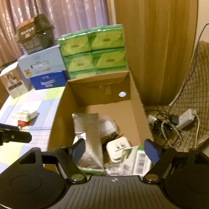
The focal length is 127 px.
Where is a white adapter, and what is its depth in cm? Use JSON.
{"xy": [118, 147], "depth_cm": 32.5}
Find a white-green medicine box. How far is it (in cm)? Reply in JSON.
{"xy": [25, 115], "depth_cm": 42.7}
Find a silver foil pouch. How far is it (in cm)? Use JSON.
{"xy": [88, 137], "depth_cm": 29.9}
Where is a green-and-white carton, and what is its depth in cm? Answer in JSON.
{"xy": [135, 159], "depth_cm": 19.0}
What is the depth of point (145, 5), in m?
0.475
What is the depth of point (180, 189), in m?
0.044
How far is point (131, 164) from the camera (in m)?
0.189
